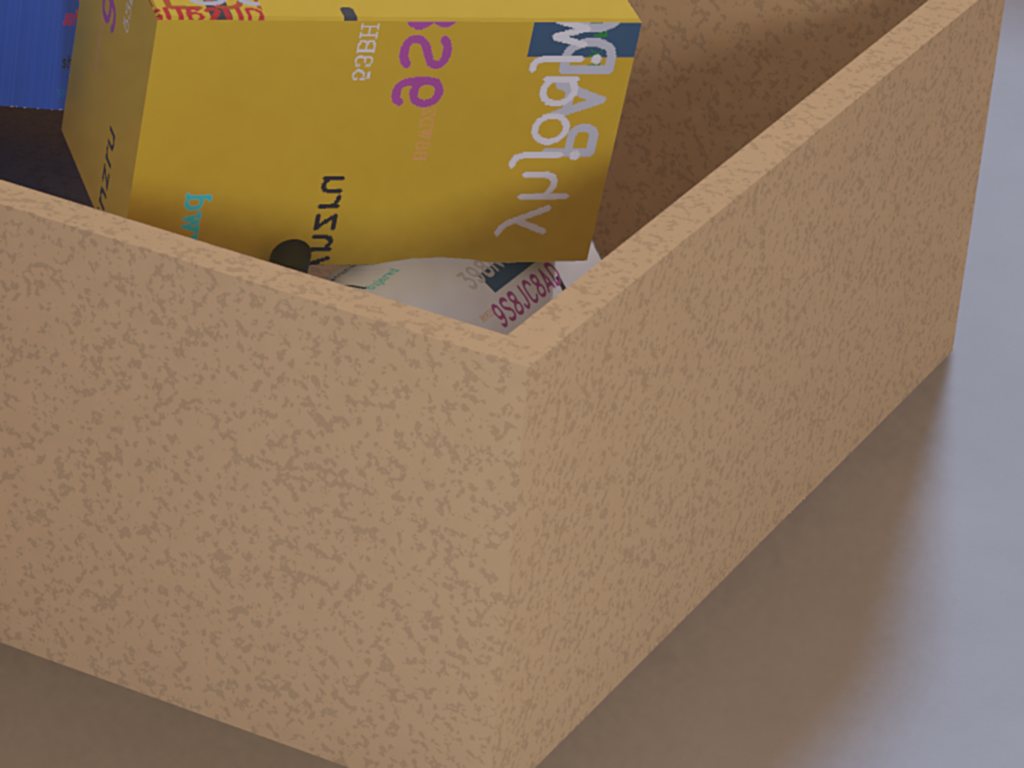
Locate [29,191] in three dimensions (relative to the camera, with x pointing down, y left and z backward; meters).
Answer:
(-0.046, 0.115, -0.945)

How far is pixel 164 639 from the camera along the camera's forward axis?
38.01 inches

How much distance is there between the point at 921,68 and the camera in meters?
1.08

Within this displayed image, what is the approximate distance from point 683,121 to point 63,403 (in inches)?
11.46

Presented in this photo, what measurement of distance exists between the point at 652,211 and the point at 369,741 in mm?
296

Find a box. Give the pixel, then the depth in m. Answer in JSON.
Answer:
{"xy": [353, 122], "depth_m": 1.016}

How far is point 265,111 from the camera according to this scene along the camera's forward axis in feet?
3.30

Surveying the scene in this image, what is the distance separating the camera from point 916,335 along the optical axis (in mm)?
1144

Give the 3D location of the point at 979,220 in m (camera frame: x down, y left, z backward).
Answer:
(-0.052, -0.149, -1.266)

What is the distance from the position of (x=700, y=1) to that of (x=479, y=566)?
30.1cm

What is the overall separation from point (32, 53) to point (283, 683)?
0.20 m

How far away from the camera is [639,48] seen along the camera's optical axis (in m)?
1.18

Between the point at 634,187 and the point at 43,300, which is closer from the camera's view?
the point at 43,300

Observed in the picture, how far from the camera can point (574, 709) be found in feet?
3.20

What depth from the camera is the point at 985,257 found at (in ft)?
4.07

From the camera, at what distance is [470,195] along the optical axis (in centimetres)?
104.1

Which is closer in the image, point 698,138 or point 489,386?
point 489,386
